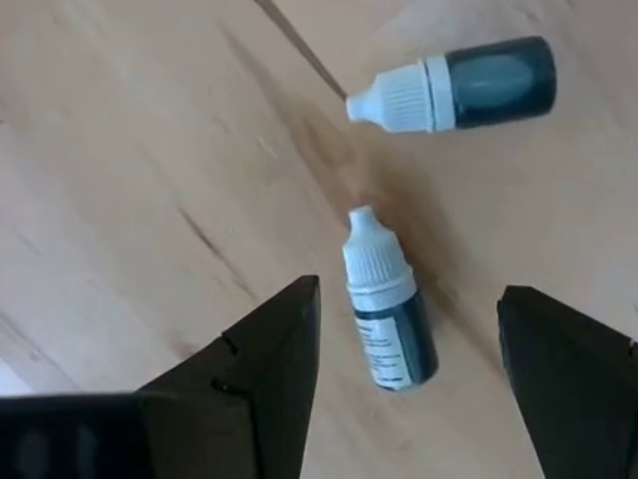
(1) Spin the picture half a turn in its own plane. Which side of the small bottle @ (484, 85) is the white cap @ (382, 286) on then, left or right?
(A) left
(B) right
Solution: (B) right
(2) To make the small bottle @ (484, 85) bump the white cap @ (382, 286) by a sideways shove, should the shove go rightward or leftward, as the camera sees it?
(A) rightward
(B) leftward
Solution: (B) leftward
